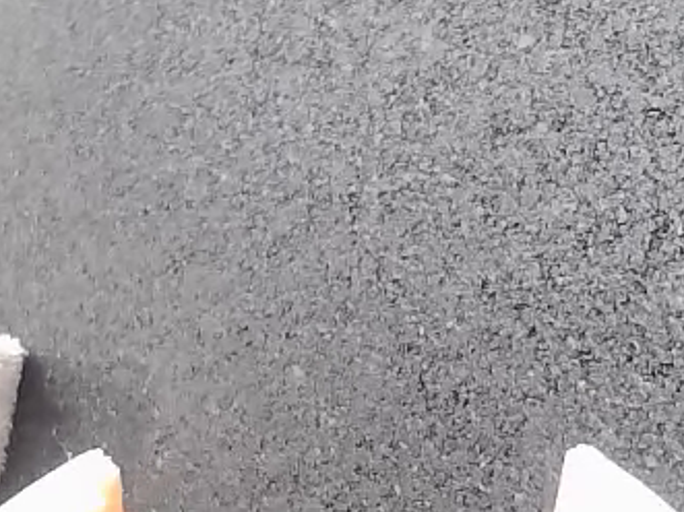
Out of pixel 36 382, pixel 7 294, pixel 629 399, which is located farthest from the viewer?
pixel 7 294

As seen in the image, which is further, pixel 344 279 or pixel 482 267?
pixel 344 279

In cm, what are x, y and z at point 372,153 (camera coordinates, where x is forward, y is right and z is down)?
(22.8, 0.6, -2.0)

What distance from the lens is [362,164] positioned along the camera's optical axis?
0.229 m

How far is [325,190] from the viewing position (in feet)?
0.771

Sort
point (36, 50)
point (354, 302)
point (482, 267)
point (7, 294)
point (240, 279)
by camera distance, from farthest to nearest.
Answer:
point (36, 50) → point (7, 294) → point (240, 279) → point (354, 302) → point (482, 267)

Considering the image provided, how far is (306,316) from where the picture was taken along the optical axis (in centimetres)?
22.8

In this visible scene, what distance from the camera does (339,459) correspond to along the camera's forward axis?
0.689ft

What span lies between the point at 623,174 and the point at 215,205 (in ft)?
0.357

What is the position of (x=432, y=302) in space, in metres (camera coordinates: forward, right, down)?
(0.205, 0.016, 0.008)

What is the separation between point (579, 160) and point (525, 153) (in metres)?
0.012

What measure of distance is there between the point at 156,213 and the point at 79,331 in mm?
39

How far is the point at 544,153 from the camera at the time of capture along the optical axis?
7.70 inches

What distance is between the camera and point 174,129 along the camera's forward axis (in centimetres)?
28.4

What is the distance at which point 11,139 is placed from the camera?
35.5 cm

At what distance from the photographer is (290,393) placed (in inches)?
8.85

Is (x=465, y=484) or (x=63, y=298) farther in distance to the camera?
(x=63, y=298)

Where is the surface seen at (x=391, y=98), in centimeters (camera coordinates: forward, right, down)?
(22.8, 1.0, -3.2)

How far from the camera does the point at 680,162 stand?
174 mm

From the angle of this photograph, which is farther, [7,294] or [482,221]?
[7,294]

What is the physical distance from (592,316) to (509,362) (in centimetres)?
1.7

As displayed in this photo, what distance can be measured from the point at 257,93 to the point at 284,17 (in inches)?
0.77

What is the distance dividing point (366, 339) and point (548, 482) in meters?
0.052
